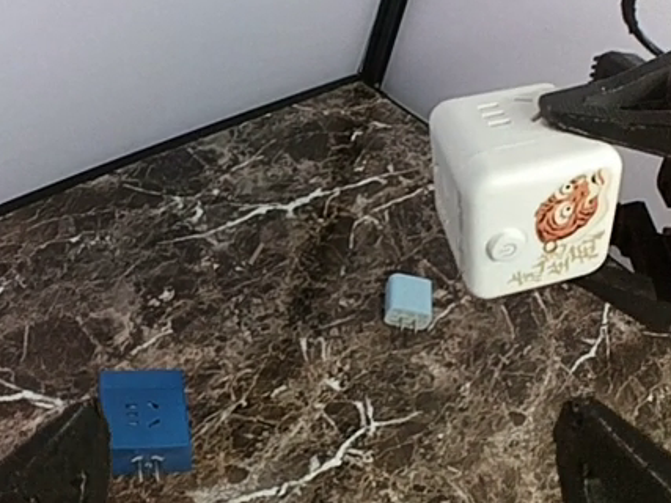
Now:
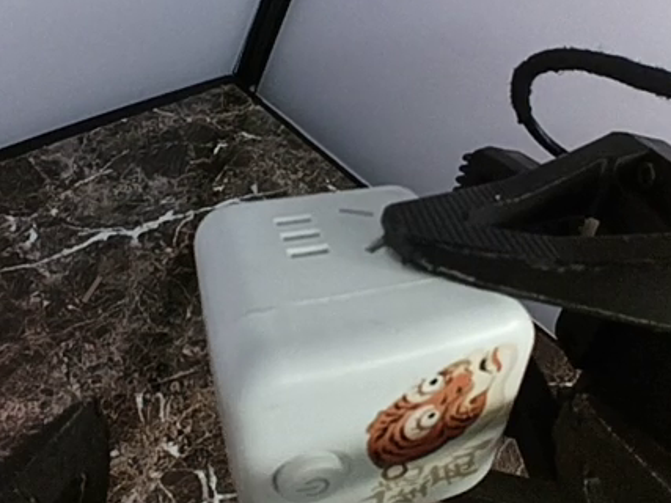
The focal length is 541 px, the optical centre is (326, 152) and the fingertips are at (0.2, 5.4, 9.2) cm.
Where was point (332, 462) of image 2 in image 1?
[517, 234]
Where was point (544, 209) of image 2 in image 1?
[633, 96]
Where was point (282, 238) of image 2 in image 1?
[483, 116]
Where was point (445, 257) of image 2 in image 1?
[572, 121]
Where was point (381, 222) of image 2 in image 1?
[537, 104]
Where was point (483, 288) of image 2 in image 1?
[592, 138]
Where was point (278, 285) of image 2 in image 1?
[487, 139]
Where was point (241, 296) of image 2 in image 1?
[468, 146]
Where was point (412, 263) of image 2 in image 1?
[555, 125]
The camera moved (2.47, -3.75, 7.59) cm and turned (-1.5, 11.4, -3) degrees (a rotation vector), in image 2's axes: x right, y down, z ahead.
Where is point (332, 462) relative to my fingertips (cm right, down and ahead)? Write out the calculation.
Same point in image 1: (517, 234)
Lens distortion: too large to triangulate
Depth by eye ≈ 8.4 cm
Right of the camera ≈ 0.1 cm
Down from the camera ≈ 5.4 cm
From the fingertips = (right, down, depth) - fingertips = (0.1, 5.4, 8.4) - (0.2, 5.4, 9.2) = (-0.1, 0.0, -0.8) cm
Would the fingertips close on that exact spot? yes
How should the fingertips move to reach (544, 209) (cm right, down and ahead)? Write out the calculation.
Same point in image 1: (633, 96)
Lens distortion: too large to triangulate
Depth by eye ≈ 12.0 cm
Right of the camera ≈ 5.1 cm
Down from the camera ≈ 1.3 cm
From the fingertips = (right, down, depth) - fingertips = (5.1, 1.3, 12.0) - (0.2, 5.4, 9.2) = (4.9, -4.1, 2.8) cm
Would the fingertips close on that exact spot? no
